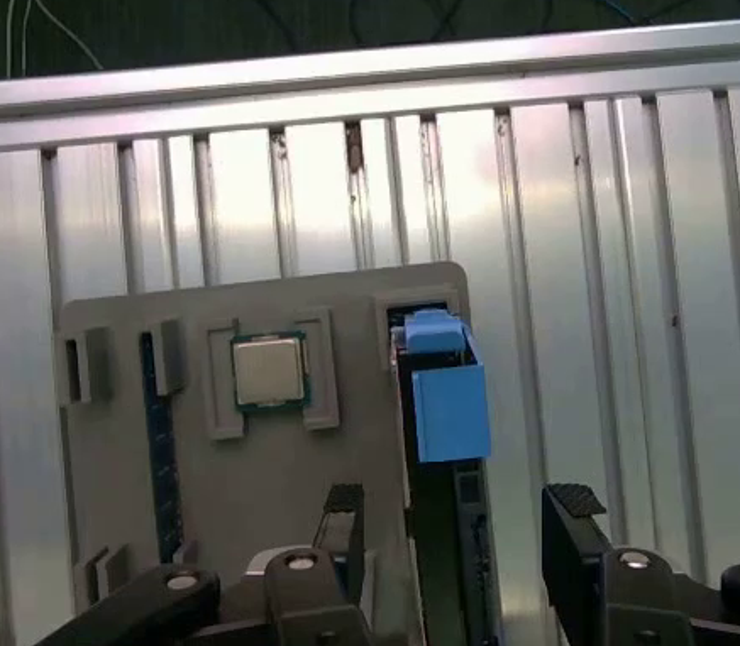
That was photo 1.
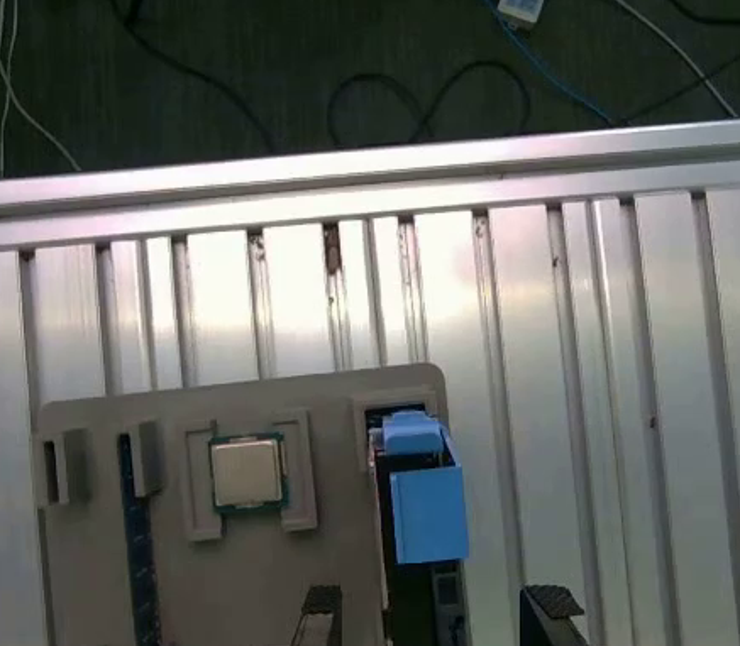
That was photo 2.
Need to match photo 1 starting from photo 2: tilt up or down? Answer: down
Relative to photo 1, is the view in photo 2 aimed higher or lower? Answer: higher
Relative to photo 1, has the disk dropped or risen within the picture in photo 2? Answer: dropped
